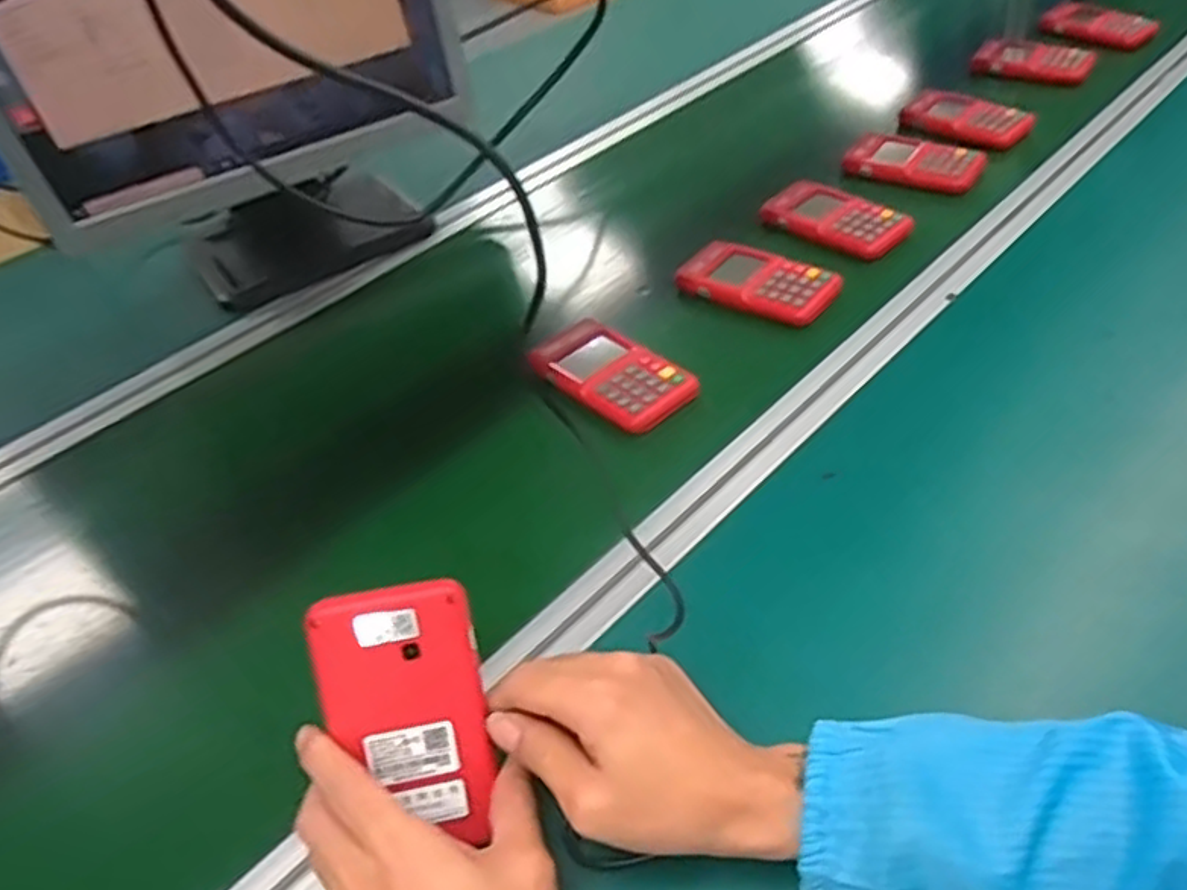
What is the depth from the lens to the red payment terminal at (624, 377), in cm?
67.3
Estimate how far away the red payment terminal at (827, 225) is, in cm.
80.3
